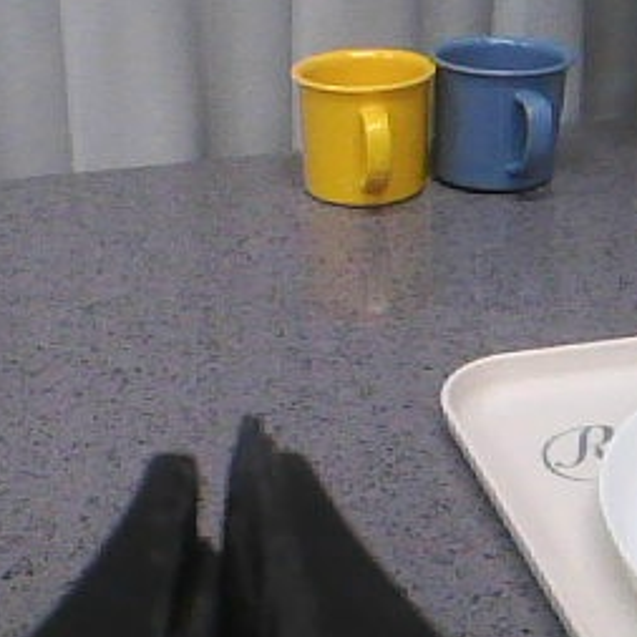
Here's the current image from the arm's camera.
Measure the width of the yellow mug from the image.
Just about 0.066 metres.
